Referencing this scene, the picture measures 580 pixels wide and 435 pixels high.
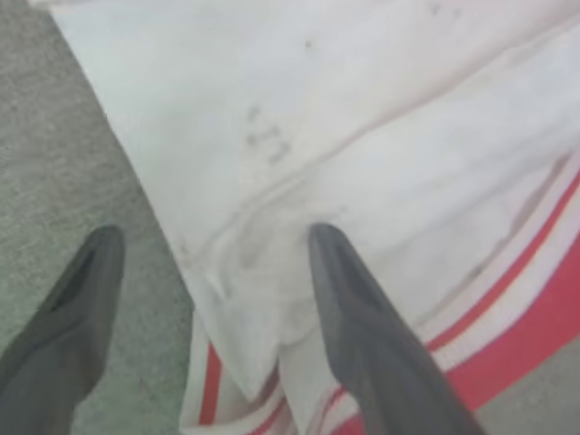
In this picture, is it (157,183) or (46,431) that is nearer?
(46,431)

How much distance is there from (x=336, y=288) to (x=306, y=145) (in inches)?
1.76

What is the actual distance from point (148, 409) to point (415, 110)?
10.0 centimetres

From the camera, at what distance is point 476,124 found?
4.91 inches

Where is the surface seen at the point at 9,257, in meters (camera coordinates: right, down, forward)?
(-0.067, 0.010, 0.114)

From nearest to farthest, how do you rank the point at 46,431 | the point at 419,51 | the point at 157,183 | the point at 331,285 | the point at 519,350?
the point at 46,431
the point at 331,285
the point at 157,183
the point at 419,51
the point at 519,350

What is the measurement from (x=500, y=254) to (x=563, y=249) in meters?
0.02

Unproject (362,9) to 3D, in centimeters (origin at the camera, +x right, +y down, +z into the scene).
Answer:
(1.8, -5.2, 12.7)

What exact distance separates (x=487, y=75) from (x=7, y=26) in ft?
0.39

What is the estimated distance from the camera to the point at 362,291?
8.8 centimetres

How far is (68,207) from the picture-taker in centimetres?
11.7

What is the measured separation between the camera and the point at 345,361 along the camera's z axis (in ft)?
0.28

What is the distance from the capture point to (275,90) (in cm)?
12.1

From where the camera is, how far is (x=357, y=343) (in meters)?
0.08

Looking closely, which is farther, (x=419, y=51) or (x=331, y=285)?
(x=419, y=51)

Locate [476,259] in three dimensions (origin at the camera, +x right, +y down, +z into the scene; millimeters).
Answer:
(50, 11, 141)

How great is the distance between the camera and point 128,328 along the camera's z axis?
12.2 centimetres

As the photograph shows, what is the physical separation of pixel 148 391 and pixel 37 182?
0.06 meters

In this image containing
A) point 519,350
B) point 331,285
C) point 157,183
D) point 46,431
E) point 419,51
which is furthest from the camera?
point 519,350

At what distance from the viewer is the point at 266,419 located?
118 mm

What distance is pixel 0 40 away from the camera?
11.3 cm

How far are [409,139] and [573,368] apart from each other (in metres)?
0.11

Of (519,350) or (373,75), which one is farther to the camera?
(519,350)
